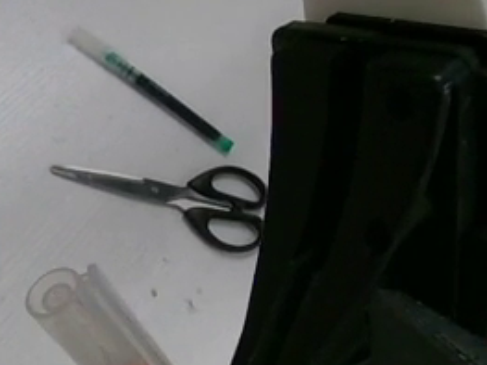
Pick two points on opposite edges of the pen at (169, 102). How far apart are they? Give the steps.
True span ≈ 14.0 cm
Edge pixels: (72, 32), (231, 147)
Span in pixels = √((231 − 72)² + (147 − 32)²) = 196 px
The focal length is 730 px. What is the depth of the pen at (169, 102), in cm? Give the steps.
Depth = focal length × true span ÷ span in pixels = 730 × 14.0 ÷ 196 = 52.1 cm
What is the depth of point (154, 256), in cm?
48.9
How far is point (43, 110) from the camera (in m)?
0.49
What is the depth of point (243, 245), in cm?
51.7
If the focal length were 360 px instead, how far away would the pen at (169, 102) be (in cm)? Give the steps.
Depth = focal length × true span ÷ span in pixels = 360 × 14.0 ÷ 196 = 25.7 cm
